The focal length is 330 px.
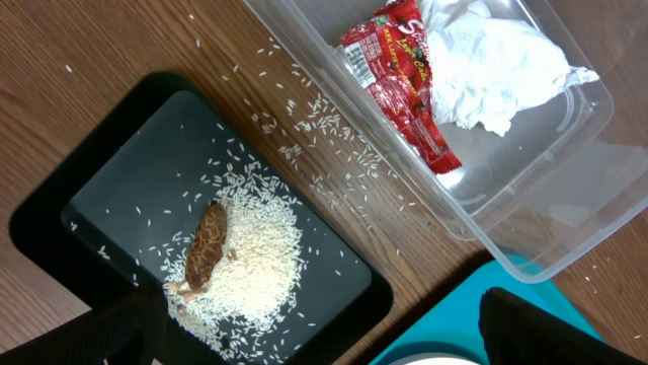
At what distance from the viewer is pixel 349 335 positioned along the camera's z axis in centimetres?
29.9

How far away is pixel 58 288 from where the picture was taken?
298 mm

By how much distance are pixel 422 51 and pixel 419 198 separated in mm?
131

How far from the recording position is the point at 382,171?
0.994 feet

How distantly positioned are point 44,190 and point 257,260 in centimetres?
17.6

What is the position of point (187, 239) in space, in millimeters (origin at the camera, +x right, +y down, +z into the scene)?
(-125, 50, 296)

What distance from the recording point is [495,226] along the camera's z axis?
299 mm

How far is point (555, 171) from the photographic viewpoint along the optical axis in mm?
299

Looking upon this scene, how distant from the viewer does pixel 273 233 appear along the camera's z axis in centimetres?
30.1

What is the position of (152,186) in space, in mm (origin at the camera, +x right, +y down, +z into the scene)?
(-152, 2, 286)

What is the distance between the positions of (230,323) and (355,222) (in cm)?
15.5

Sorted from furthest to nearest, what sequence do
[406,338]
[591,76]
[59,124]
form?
[406,338]
[59,124]
[591,76]

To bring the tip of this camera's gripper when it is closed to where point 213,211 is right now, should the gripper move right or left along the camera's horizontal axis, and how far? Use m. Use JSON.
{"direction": "left", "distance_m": 0.097}

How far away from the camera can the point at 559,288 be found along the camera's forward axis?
0.339m

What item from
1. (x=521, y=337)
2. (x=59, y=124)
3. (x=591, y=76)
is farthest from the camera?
(x=59, y=124)

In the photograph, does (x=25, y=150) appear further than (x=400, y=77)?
Yes

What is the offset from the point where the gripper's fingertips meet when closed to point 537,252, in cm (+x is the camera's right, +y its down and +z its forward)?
(15.2, 1.6, 13.8)

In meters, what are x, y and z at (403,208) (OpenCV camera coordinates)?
(0.073, 0.023, 0.311)

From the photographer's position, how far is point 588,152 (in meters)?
0.290

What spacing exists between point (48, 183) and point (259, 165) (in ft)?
0.532

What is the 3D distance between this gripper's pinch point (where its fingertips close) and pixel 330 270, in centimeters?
22.3

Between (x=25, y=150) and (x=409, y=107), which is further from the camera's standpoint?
(x=25, y=150)

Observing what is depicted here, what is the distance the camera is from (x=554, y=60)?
231mm

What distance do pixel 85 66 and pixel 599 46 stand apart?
1.489 feet

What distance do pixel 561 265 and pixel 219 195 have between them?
265 millimetres

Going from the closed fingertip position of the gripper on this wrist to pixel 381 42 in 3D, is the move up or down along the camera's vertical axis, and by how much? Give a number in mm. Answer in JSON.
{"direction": "up", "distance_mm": 139}
